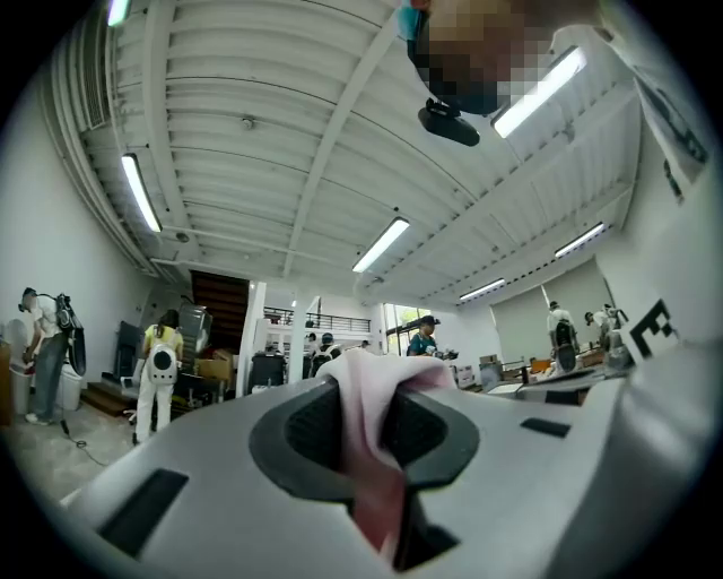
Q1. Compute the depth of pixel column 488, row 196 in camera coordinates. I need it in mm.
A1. 1690 millimetres or so.

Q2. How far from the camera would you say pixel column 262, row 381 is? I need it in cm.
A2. The camera is 257.9 centimetres from pixel column 262, row 381.

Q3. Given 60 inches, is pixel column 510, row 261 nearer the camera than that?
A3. no

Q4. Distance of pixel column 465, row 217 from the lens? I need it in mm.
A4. Maybe 2001 millimetres.

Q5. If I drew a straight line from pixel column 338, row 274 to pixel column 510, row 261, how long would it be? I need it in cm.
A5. That's roughly 373.1 centimetres.

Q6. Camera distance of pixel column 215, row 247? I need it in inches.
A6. Somewhere near 96.7 inches.

